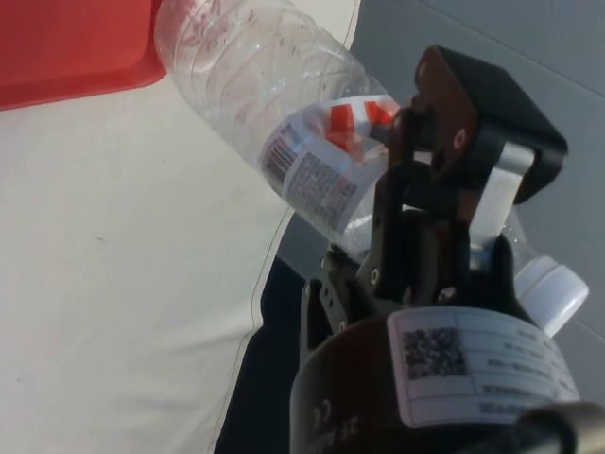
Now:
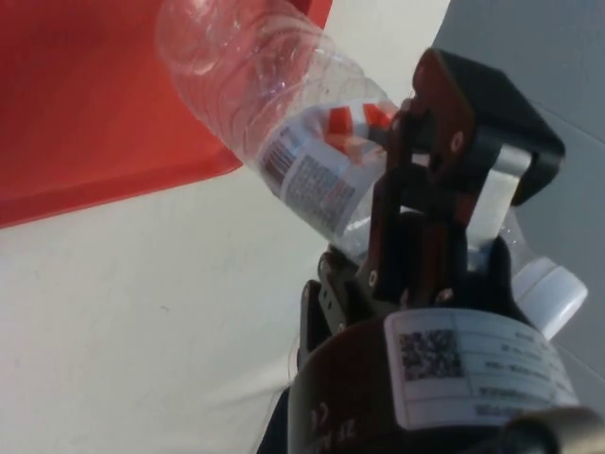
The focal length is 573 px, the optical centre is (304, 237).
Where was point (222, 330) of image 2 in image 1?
[172, 267]
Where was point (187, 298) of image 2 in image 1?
[126, 229]
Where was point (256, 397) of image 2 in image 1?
[222, 342]
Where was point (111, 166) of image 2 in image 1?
[10, 72]
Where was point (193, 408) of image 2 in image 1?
[152, 350]
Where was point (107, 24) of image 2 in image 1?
out of view
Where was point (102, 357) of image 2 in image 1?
[37, 290]
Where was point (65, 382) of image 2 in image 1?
[0, 314]
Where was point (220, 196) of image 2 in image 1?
[146, 116]
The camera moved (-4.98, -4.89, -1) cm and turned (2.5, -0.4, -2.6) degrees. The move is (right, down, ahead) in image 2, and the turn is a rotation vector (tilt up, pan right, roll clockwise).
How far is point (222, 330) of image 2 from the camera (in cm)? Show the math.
Match in image 1: (172, 267)
Lens distortion: small
Without the rotation = (172, 267) rotated by (-2.5, 0.4, 2.6) degrees = (174, 286)
Shift in x = 174 − 222 = -48 px
Pixels from centre = 174 − 304 = -130 px
Depth = (focal length × move right − pixels from centre × move ahead) ÷ shift = (573 × (-4.98) − (-130) × (-1)) ÷ (-48) = (-2853.54 − 130) ÷ (-48) = -2983.54 ÷ (-48) = 62.2 cm
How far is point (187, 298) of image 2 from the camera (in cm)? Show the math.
Match in image 1: (126, 229)
Lens distortion: small
Without the rotation = (126, 229) rotated by (-2.5, 0.4, 2.6) degrees = (130, 246)
Shift in x = 130 − 187 = -57 px
Pixels from centre = 130 − 304 = -174 px
Depth = (focal length × move right − pixels from centre × move ahead) ÷ shift = (573 × (-4.98) − (-174) × (-1)) ÷ (-57) = (-2853.54 − 174) ÷ (-57) = -3027.54 ÷ (-57) = 53.1 cm
